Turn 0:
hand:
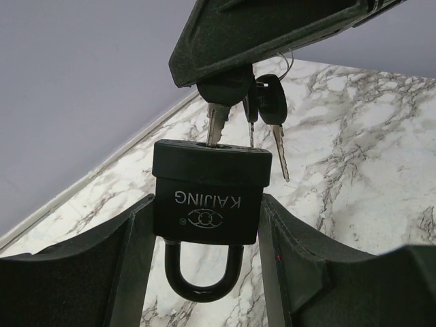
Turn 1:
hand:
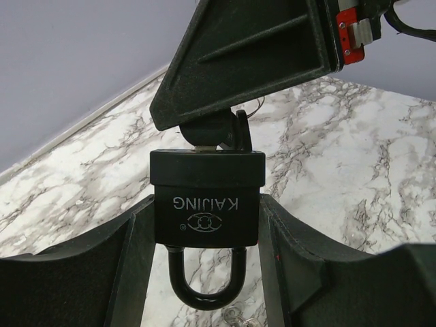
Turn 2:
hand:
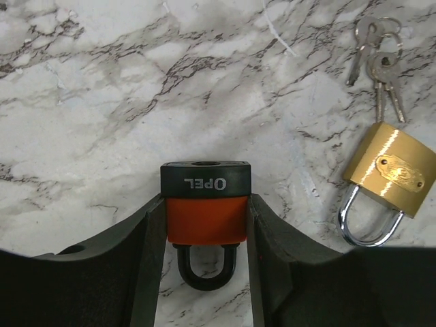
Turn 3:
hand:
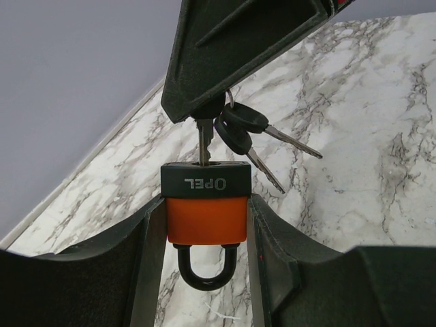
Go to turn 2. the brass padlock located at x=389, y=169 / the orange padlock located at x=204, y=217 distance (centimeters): 10.8
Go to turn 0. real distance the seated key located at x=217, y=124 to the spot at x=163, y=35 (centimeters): 52.7
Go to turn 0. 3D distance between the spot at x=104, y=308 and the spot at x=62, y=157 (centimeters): 51.4
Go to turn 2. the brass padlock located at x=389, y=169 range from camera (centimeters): 15.0
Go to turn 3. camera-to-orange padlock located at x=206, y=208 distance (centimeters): 13.2
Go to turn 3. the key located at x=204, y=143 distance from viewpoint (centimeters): 13.8
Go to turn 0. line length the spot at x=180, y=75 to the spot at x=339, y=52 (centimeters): 61.9
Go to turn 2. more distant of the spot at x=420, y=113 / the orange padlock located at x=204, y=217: spot at x=420, y=113
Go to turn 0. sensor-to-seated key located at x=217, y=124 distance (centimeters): 13.4
